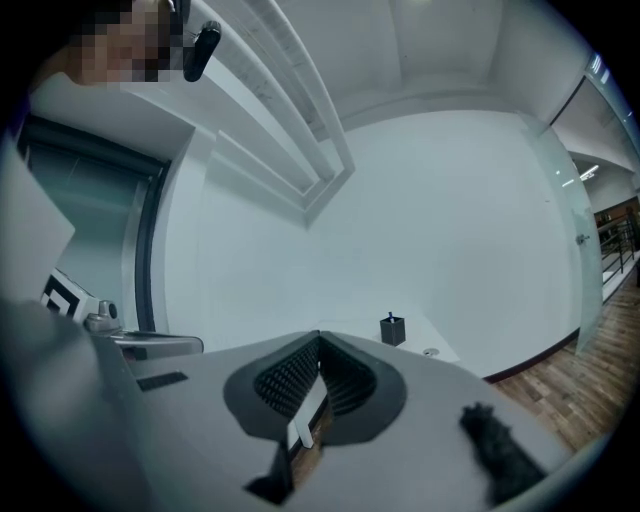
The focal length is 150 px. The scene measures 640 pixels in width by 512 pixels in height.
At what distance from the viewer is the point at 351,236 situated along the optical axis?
1209 mm

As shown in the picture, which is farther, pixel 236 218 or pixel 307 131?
pixel 307 131

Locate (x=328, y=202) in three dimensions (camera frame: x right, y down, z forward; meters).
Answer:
(0.068, -0.476, 1.325)

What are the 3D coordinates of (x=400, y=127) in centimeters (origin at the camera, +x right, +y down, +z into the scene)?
(77.7, -124.8, 111.4)

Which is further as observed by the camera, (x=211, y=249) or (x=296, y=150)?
(x=296, y=150)

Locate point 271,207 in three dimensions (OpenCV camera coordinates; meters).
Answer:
(-0.329, -0.315, 0.952)

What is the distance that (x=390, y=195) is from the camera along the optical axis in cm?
111.5

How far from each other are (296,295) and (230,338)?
1.789ft

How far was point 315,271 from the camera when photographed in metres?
1.30

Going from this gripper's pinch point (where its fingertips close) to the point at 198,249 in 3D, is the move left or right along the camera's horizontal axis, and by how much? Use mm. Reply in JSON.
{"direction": "left", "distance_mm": 447}

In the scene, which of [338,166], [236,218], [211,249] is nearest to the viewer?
[211,249]

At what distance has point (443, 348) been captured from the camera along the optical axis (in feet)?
1.59

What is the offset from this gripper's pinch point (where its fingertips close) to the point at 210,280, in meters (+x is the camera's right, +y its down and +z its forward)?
(-0.416, 0.045, 0.393)

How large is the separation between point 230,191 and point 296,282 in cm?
70.7

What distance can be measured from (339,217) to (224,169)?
917 mm

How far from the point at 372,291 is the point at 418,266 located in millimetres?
388

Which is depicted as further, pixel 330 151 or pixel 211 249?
pixel 330 151

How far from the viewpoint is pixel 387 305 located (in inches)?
40.96

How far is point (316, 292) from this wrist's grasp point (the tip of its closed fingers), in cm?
120.2

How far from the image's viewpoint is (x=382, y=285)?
1.07 m

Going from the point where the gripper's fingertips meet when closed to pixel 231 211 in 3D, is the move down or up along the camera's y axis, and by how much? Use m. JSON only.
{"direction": "up", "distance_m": 0.262}

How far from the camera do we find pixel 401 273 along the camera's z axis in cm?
102.9

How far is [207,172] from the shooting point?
0.53 m

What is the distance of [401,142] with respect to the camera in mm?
1104

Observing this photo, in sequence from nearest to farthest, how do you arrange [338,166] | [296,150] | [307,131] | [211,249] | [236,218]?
[211,249]
[236,218]
[307,131]
[296,150]
[338,166]

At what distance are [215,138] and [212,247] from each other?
1.722 ft

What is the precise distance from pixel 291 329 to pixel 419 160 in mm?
1648
